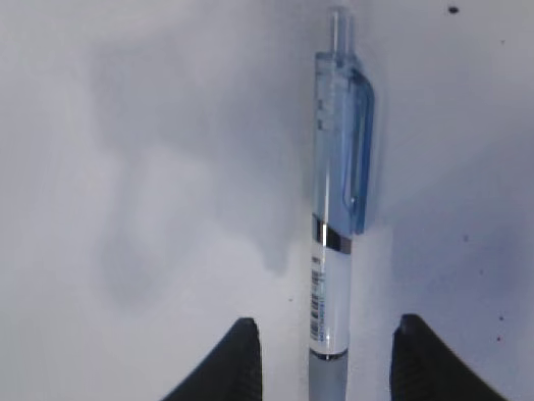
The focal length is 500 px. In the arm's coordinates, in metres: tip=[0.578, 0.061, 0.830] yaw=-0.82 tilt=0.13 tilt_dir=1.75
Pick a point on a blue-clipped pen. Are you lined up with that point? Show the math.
Blue-clipped pen: at (331, 256)
Going straight down, the gripper lands at: (329, 290)
Offset right in the picture ≈ 0.001 m
Offset up in the picture ≈ 0.010 m
Picture right, in the arm's axes = (cos(yaw), sin(yaw)) = (cos(-0.82), sin(-0.82)) = (0.682, -0.731)
Picture up, in the arm's axes = (-sin(yaw), cos(yaw)) = (0.731, 0.682)
Move = offset right × picture right + offset up × picture up = 0.001 × (0.682, -0.731) + 0.010 × (0.731, 0.682) = (0.008, 0.006) m
Goal = tip + move = (0.578, 0.061) + (0.008, 0.006) = (0.586, 0.067) m
Distance to move = √(0.008² + 0.006²) = 0.010 m
Lined up (within 0.02 m)? 0.010 < 0.02, so yes
